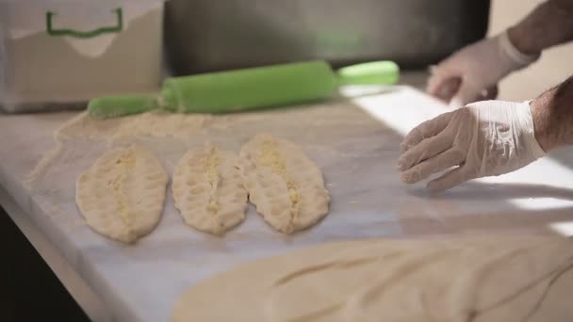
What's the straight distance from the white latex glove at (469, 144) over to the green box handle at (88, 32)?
0.55m
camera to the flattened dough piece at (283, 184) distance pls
1.31m
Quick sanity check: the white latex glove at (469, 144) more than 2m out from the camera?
no
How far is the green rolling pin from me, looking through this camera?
1.54m
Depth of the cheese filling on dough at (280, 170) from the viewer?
1.35m
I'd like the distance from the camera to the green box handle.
1.54m
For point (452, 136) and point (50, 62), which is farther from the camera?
point (50, 62)
